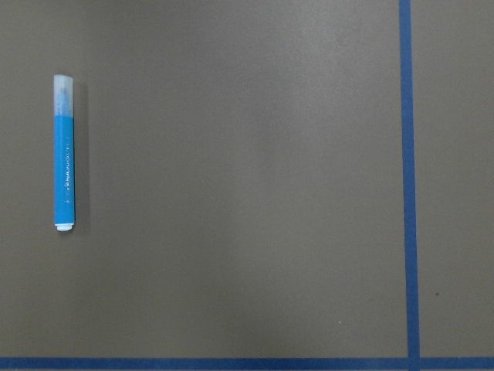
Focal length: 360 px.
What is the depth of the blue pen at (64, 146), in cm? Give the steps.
Real size ≈ 13.3 cm
Edge pixels: (64, 76), (64, 230)
Apparent size = 230 − 76 = 154 px
Distance from the camera = focal length × real size / apparent size = 360 × 13.3 / 154 = 31.1 cm
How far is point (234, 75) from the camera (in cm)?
31.5
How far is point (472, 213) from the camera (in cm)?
30.2
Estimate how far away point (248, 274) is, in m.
0.304
